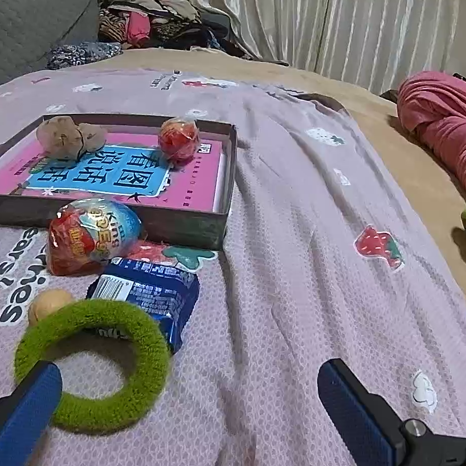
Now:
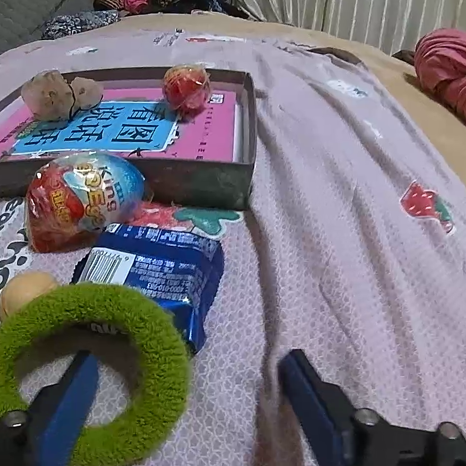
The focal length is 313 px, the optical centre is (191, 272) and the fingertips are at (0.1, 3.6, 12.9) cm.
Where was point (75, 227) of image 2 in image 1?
[87, 258]
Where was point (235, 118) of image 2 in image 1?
[218, 169]
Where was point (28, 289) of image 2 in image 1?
[53, 302]
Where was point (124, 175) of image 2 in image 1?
[125, 219]
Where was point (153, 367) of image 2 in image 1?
[145, 354]
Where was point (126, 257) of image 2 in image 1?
[127, 283]
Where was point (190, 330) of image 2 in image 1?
[170, 336]
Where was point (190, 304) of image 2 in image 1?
[171, 318]
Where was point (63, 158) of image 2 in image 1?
[79, 202]
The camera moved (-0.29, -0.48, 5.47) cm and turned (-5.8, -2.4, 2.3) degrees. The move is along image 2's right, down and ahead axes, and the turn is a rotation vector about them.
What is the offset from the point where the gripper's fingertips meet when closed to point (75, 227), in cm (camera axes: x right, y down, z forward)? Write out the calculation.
Same point in image 1: (87, 258)
Lens distortion: small
With the camera's turn undone = (87, 258) rotated by (5.8, 2.4, -2.3) degrees = (99, 230)
Shift in x = 99 − 75 = 24 px
Pixels from centre = 99 − 191 = -92 px
Depth = (focal length × move right − pixels from centre × move ahead) / shift = (313 × (-0.29) − (-92) × 5.47) / 24 = (-90.77 − (-503.24)) / 24 = 412.47 / 24 = 17.2 cm
Right of the camera ≈ -6.7 cm
Down from the camera ≈ -2.6 cm
From the fingertips = (right, down, depth) − fingertips = (-6.7, -2.6, 17.2) − (0.1, 3.6, 12.9) = (-6.8, -6.2, 4.3) cm
Between the fingers? no
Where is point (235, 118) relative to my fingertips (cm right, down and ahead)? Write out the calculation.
Same point in image 1: (218, 169)
Lens distortion: too large to triangulate
Estimated depth ≈ 29.0 cm
Right of the camera ≈ 4.4 cm
Down from the camera ≈ -15.7 cm
From the fingertips = (right, down, depth) − fingertips = (4.4, -15.7, 29.0) − (0.1, 3.6, 12.9) = (4.3, -19.3, 16.1) cm
Between the fingers? no
